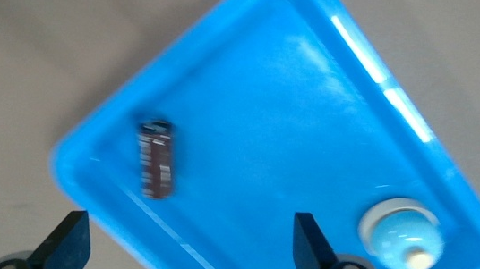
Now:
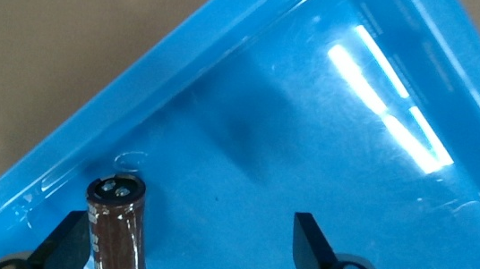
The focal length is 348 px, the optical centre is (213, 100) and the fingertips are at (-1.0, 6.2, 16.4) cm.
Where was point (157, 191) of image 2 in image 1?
[181, 131]
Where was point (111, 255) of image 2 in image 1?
[154, 167]
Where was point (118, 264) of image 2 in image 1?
[158, 174]
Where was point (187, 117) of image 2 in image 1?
[198, 82]
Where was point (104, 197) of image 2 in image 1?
[149, 131]
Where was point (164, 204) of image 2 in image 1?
[185, 139]
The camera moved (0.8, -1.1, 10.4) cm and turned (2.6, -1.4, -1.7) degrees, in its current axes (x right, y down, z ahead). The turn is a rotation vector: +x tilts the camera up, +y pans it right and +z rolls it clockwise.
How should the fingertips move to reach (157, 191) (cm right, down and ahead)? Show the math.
Same point in image 1: (181, 131)
Lens distortion: small
With the camera's turn undone = (181, 131) rotated by (-2.6, 1.4, 1.7) degrees = (188, 146)
Parallax in y = 146 - 191 = -45 px
Pixels from centre = 146 - 100 = 46 px
Depth = (focal length * move down - pixels from centre * move ahead) / parallax = (348 * (-1.1) - 46 * 10.4) / (-45) = (-382.8 - 478.4) / (-45) = -861.2 / (-45) = 19.1 cm
Right of the camera = (x - centre x) * depth / focal length = (157 - 213) * 19.1 / 348 = -3.1 cm
Down from the camera = (y - centre y) * depth / focal length = (191 - 100) * 19.1 / 348 = 5.0 cm
From the fingertips = (right, down, depth) - fingertips = (-3.1, 5.0, 19.1) - (-1.0, 6.2, 16.4) = (-2.1, -1.2, 2.7) cm
Between the fingers? no
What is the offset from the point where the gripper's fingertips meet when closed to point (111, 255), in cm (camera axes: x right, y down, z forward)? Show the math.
Same point in image 1: (154, 167)
Lens distortion: small
With the camera's turn undone = (154, 167) rotated by (-2.6, 1.4, 1.7) degrees = (160, 182)
Parallax in y = 182 - 255 = -73 px
Pixels from centre = 182 - 100 = 82 px
Depth = (focal length * move down - pixels from centre * move ahead) / parallax = (348 * (-1.1) - 82 * 10.4) / (-73) = (-382.8 - 852.8) / (-73) = -1235.6 / (-73) = 16.9 cm
Right of the camera = (x - centre x) * depth / focal length = (111 - 213) * 16.9 / 348 = -5.0 cm
Down from the camera = (y - centre y) * depth / focal length = (255 - 100) * 16.9 / 348 = 7.5 cm
From the fingertips = (right, down, depth) - fingertips = (-5.0, 7.5, 16.9) - (-1.0, 6.2, 16.4) = (-4.0, 1.3, 0.5) cm
Between the fingers? maybe
